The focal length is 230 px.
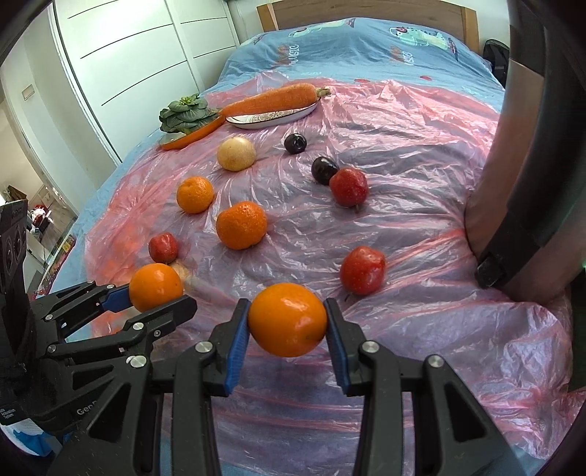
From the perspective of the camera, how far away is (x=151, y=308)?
131mm

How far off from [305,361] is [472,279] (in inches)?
5.31

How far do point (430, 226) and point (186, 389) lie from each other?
0.196 meters

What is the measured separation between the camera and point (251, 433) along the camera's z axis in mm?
102

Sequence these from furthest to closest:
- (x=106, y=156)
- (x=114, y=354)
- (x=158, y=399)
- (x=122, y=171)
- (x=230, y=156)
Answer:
(x=106, y=156), (x=122, y=171), (x=230, y=156), (x=114, y=354), (x=158, y=399)

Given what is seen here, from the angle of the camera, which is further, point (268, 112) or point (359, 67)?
point (359, 67)

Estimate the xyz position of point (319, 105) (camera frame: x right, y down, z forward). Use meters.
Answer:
(0.060, -0.251, 0.344)

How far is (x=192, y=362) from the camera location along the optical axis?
0.067 m

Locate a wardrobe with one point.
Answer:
(128,65)

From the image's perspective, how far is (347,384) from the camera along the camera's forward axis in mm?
64

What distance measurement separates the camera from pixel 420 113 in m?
0.265

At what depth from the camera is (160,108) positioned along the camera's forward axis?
0.901m

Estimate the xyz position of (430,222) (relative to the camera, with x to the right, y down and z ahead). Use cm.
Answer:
(12.4, -2.0, 16.3)

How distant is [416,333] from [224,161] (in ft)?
0.919

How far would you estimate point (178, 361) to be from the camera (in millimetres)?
67

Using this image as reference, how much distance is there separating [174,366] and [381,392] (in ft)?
0.240

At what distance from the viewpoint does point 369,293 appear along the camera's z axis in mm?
143

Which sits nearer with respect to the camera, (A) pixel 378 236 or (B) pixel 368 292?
(B) pixel 368 292
